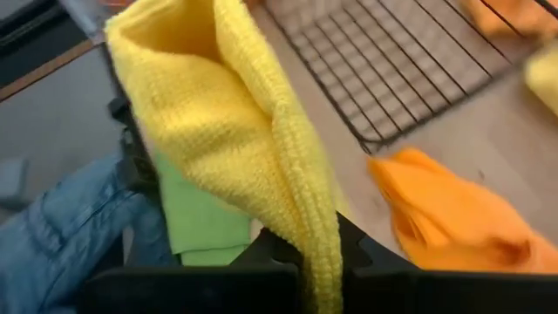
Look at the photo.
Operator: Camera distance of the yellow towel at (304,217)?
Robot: Approx. 0.069 metres.
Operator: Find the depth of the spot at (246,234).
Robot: Approx. 0.373 metres.
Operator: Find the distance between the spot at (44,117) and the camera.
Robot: Approx. 0.523 metres.
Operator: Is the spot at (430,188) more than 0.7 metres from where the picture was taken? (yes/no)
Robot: No.
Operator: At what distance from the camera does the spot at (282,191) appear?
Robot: Approx. 0.074 metres.
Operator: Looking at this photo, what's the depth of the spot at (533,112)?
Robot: Approx. 0.348 metres.
